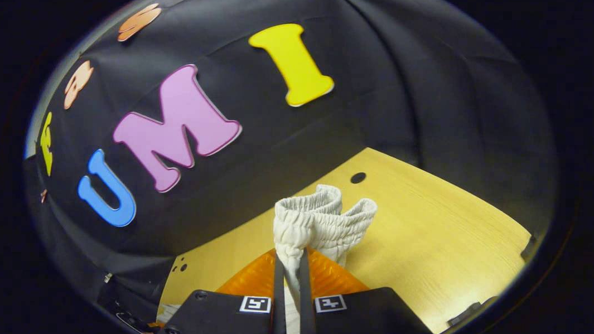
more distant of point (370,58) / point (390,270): Point (370,58)
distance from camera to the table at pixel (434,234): 23.2 cm
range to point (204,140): 46.0 cm
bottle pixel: No bottle in view
